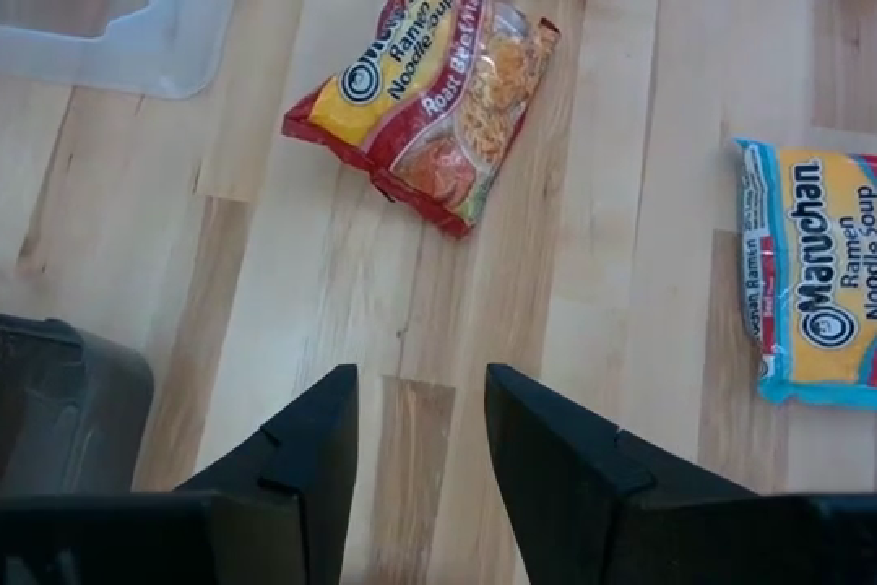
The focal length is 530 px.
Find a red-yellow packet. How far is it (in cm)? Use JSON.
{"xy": [427, 99], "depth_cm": 27.2}
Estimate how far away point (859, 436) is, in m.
0.27
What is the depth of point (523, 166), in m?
0.31
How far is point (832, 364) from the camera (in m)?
0.26
